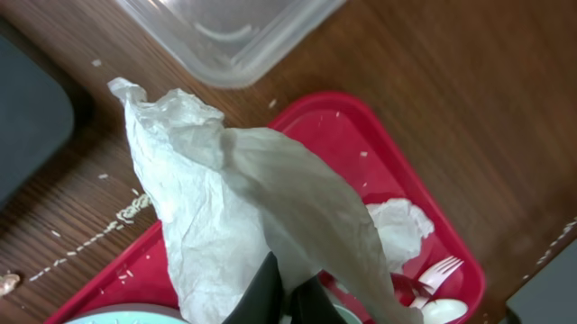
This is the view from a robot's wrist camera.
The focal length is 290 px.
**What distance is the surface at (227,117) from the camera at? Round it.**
23 cm

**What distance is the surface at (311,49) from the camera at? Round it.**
22 cm

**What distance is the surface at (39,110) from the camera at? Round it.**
20 cm

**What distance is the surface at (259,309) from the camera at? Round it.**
6 cm

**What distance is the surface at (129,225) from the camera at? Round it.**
23 cm

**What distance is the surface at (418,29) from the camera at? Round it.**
24 cm

